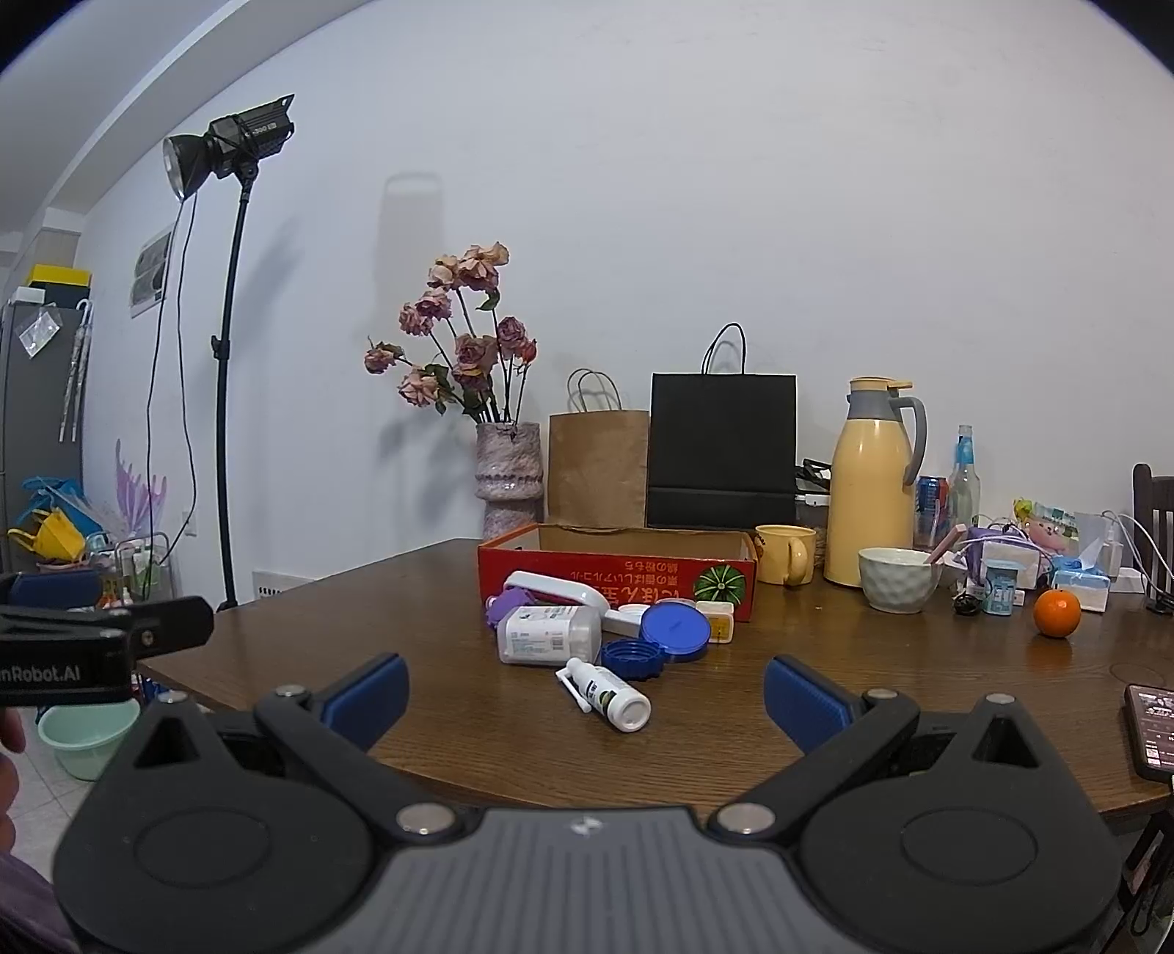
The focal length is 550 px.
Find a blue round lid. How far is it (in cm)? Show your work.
Pixel: (676, 632)
Edges: (647, 609), (704, 650)
Size in pixels = sqrt((704 - 647)**2 + (650 - 609)**2) = 70 px
Actual size ~ 6.7 cm
Distance = focal length * actual size / size in pixels = 550 * 6.7 / 70 = 52.6 cm
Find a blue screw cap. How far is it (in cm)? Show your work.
Pixel: (633, 659)
Edges: (600, 660), (668, 660)
Size in pixels = 668 - 600 = 68 px
Actual size ~ 5.9 cm
Distance = focal length * actual size / size in pixels = 550 * 5.9 / 68 = 47.7 cm
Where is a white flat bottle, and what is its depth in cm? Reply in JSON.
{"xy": [547, 635], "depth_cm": 46.8}
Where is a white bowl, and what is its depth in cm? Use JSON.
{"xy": [899, 580], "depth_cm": 58.6}
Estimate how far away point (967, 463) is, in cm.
82.2
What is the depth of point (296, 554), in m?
1.37
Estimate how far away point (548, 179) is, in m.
1.03
